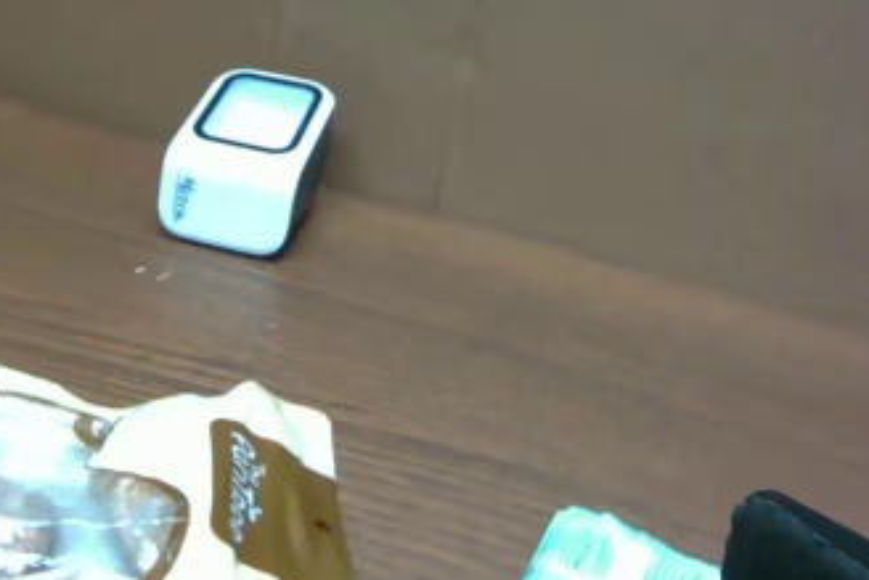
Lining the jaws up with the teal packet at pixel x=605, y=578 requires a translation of 10.3 cm to the right and 17.6 cm down.
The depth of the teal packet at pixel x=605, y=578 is 30.9 cm.
